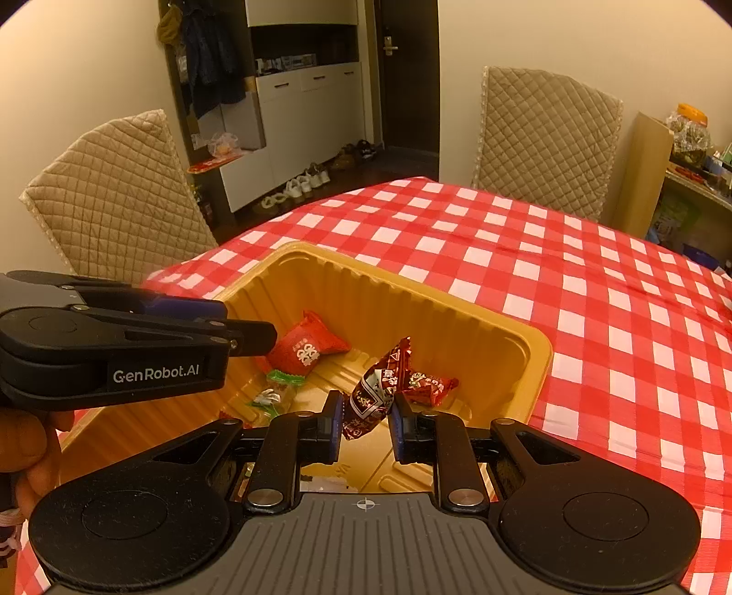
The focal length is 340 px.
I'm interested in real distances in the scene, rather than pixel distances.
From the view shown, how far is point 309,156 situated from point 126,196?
6.340ft

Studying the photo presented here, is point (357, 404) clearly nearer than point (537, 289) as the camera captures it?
Yes

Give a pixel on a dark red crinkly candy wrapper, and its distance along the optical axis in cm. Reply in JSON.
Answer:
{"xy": [378, 389], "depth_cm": 13.0}

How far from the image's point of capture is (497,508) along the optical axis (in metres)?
0.054

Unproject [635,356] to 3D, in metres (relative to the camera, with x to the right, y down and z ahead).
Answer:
(0.245, 0.037, 0.238)

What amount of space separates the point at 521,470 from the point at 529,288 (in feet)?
0.934

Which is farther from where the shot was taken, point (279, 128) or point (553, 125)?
point (279, 128)

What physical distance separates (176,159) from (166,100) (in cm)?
139.3

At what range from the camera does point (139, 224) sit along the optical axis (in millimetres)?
695

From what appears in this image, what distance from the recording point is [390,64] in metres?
2.406

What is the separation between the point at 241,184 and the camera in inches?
75.88

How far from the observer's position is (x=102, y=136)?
0.536 m

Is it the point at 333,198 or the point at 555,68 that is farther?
the point at 555,68

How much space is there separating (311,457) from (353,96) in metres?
3.064

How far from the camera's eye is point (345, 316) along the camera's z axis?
262 mm

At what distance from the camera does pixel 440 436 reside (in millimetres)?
83

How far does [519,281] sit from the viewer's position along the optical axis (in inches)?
12.53

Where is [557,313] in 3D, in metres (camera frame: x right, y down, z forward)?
(0.179, -0.002, 0.284)
